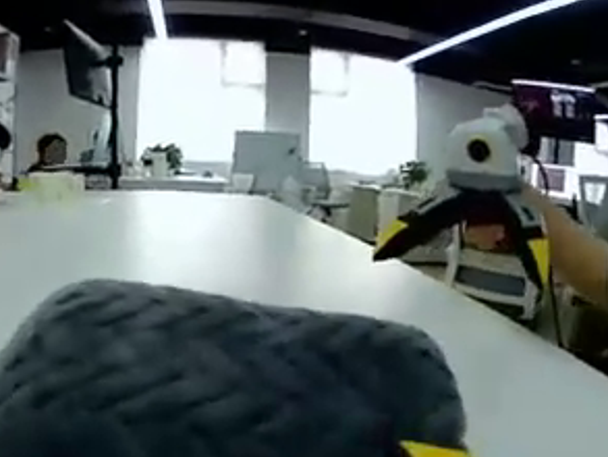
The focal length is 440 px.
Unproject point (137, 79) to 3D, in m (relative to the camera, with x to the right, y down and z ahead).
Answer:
(-2.308, -2.192, 5.747)

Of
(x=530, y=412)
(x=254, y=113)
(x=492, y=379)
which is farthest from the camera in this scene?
(x=254, y=113)

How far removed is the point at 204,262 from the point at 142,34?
629.6 cm

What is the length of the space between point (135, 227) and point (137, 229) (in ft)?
0.072

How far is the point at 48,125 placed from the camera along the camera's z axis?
201.70 inches

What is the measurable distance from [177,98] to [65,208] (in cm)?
543.5

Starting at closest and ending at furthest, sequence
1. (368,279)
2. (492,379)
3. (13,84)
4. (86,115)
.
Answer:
(492,379) < (368,279) < (13,84) < (86,115)

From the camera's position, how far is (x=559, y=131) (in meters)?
2.767

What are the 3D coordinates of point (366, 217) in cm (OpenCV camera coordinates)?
(79.7, -14.7, 553.9)

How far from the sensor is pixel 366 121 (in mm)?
6695

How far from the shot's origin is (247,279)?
0.471m

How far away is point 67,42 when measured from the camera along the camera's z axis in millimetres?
1590

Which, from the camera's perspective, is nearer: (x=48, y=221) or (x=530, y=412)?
(x=530, y=412)

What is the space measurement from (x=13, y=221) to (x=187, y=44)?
5.958 meters

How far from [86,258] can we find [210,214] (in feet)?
1.818

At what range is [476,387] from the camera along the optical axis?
257 millimetres

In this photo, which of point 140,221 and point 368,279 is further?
point 140,221

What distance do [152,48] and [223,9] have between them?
4.049 feet

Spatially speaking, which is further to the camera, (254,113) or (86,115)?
(254,113)

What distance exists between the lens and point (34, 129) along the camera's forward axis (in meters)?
5.055

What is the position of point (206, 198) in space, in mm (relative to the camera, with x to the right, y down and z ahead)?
(-338, -106, 1494)

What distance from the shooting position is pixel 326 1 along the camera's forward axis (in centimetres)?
507.6

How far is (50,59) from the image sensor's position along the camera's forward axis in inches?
199.71
